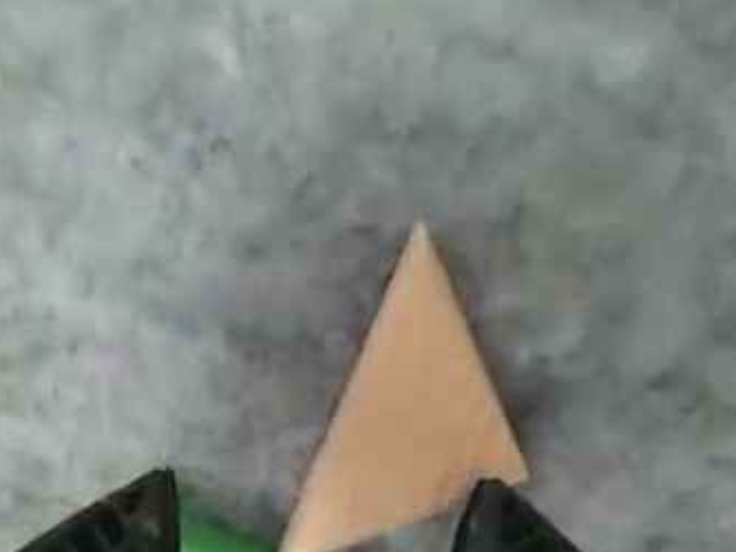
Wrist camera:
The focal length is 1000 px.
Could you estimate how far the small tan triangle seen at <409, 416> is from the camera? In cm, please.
It's about 13.3 centimetres away.

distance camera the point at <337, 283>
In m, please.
The camera is 0.132 metres from the point at <337, 283>.

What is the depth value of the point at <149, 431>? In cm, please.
Close to 13.6 centimetres.

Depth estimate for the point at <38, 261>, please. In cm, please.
The depth is 12.7 centimetres.

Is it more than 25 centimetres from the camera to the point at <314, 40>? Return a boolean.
false

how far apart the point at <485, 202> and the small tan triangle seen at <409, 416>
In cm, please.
They're about 2.9 centimetres apart.

